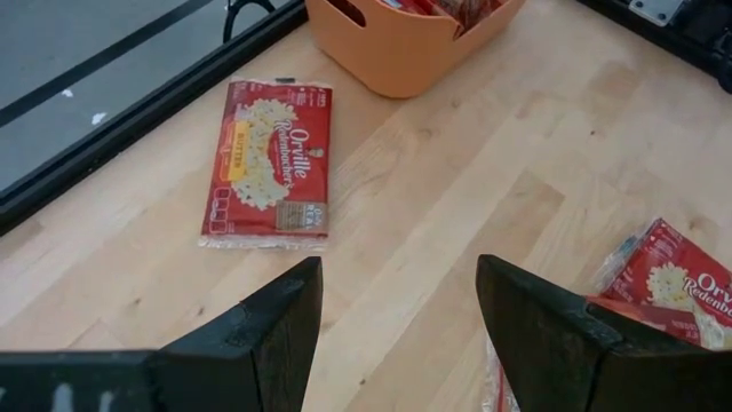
**Question:** Exercise: find the lateral displacement from the fingertips to the packet at (268, 193). (in cm)
**Answer:** left by 9.9

**Question:** From fingertips to the basket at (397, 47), what's the distance? (in cm)
**Answer:** 26.9

**Question:** Along the gripper's pointing direction, would the packet at (268, 193) lie beyond a 30 cm advance? Reply YES or NO.
**Answer:** NO.

